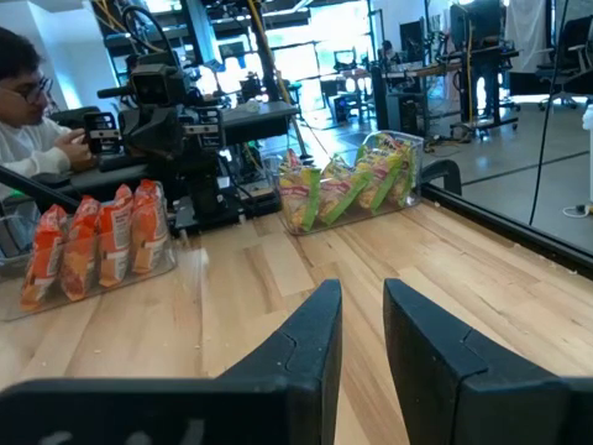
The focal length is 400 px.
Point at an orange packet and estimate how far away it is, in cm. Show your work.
Location: (115, 211)
Edge pixels: (111, 286), (117, 191)
Size in the image = √((117 − 111)² + (286 − 191)²) = 95 px
Physical size ≈ 14.4 cm
Depth = focal length × physical size / size in the image = 400 × 14.4 / 95 = 60.6 cm
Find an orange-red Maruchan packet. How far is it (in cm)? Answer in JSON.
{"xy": [50, 233], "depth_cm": 52.9}
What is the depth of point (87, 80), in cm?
445.0
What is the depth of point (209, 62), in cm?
102.1
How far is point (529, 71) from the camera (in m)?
4.39
